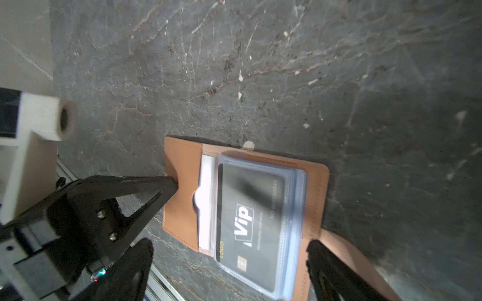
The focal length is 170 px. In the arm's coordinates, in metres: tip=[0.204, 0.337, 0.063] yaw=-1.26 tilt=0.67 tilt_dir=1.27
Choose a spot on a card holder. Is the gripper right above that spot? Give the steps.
Card holder: at (183, 152)
Where the gripper would land: (256, 217)
Offset right in the picture ≈ -0.085 m
Offset up in the picture ≈ 0.040 m
Picture right, in the arm's axes = (cos(yaw), sin(yaw)) = (cos(-1.26), sin(-1.26)) = (0.306, -0.952)
Picture up, in the arm's axes = (-sin(yaw), cos(yaw)) = (0.952, 0.306)
Move = offset right · picture right + offset up · picture up = -0.085 · (0.306, -0.952) + 0.040 · (0.952, 0.306) = (0.012, 0.093) m
New position = tip + move = (0.204, 0.337) + (0.012, 0.093) = (0.216, 0.430) m
Distance to move = √(0.012² + 0.093²) = 0.094 m
Lined up (within 0.02 m)? 0.094 ≥ 0.02, so no
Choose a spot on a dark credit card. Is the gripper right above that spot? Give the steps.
Dark credit card: at (250, 190)
Where the gripper would land: (256, 217)
Offset right in the picture ≈ -0.006 m
Offset up in the picture ≈ 0.019 m
Picture right, in the arm's axes = (cos(yaw), sin(yaw)) = (cos(-1.26), sin(-1.26)) = (0.306, -0.952)
Picture up, in the arm's axes = (-sin(yaw), cos(yaw)) = (0.952, 0.306)
Move = offset right · picture right + offset up · picture up = -0.006 · (0.306, -0.952) + 0.019 · (0.952, 0.306) = (0.016, 0.012) m
New position = tip + move = (0.204, 0.337) + (0.016, 0.012) = (0.220, 0.349) m
Distance to move = √(0.016² + 0.012²) = 0.02000 m
Lined up (within 0.02 m)? 0.02000 ≥ 0.02, so no
